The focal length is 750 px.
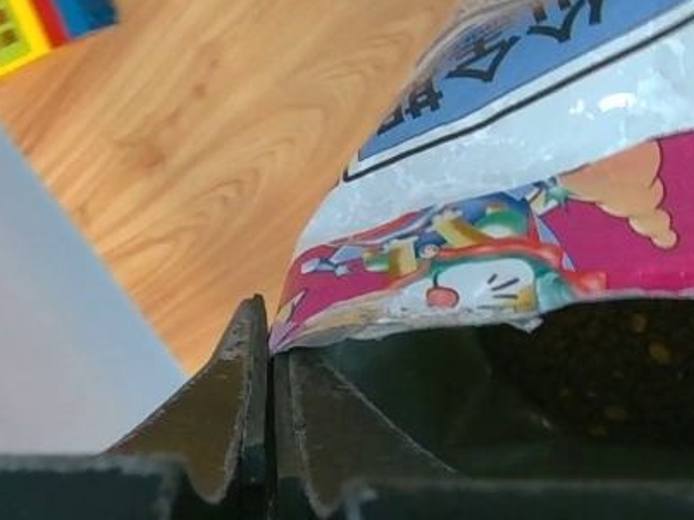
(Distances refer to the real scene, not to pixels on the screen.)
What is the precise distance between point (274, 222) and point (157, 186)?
0.096 metres

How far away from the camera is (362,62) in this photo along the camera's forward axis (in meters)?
0.435

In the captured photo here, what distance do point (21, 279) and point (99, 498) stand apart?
59.5cm

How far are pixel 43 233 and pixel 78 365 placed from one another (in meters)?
0.113

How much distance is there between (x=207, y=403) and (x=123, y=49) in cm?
45.4

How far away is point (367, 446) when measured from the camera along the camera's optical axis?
80 millimetres

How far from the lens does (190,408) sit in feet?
0.294

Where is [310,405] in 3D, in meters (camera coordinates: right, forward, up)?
(-0.005, 0.092, -0.018)

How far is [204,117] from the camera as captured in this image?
0.492m

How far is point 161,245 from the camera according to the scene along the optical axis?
554 millimetres

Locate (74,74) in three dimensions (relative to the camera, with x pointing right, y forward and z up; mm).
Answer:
(-197, 517, 134)

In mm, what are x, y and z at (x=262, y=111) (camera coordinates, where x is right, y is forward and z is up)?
(-55, 473, 96)

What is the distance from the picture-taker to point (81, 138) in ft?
1.775

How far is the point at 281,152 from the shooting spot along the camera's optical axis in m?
0.481

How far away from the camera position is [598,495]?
0.036 meters

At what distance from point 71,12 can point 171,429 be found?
446 millimetres

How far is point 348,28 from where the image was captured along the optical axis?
0.429 m
